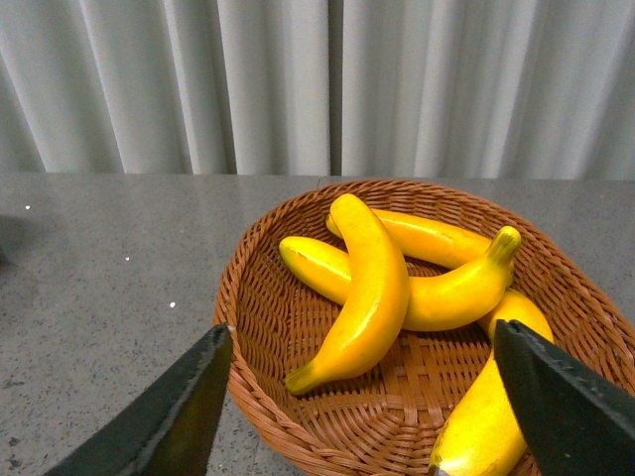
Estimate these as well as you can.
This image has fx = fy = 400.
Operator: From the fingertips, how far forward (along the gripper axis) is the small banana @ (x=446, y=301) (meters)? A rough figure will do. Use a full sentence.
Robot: To be level with the small banana @ (x=446, y=301), the gripper must still advance 0.14 m.
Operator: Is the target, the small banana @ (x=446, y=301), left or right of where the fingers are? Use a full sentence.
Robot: To grasp the small banana @ (x=446, y=301), the jaws have to slide right.
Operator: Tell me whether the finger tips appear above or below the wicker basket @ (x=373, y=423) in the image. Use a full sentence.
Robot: In the image, the finger tips are above the wicker basket @ (x=373, y=423).
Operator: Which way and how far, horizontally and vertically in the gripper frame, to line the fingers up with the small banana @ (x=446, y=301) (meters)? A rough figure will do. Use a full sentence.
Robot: The sideways and vertical offset from the gripper's axis to the small banana @ (x=446, y=301) is 0.08 m right and 0.10 m down.
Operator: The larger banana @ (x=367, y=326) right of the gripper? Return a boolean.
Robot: True
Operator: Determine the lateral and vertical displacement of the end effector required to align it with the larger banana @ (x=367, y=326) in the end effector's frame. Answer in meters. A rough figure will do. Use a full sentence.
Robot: The alignment correction needed for the larger banana @ (x=367, y=326) in gripper coordinates is 0.02 m right and 0.10 m down.
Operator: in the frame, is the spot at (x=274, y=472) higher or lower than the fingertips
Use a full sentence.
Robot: The spot at (x=274, y=472) is lower in the frame.
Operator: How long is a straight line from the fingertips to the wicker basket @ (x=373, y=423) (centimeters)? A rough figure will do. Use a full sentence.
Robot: From the fingertips, the distance to the wicker basket @ (x=373, y=423) comes to 17 cm.
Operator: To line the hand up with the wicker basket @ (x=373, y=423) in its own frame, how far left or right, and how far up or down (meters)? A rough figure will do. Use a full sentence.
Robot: To center the wicker basket @ (x=373, y=423) on the tool axis, the gripper moves 0.03 m right and 0.15 m down.
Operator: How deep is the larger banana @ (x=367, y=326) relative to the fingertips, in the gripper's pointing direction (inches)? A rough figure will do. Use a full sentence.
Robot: Counting only the direction the gripper points, the larger banana @ (x=367, y=326) is ahead of the jaw tips by 4 in.
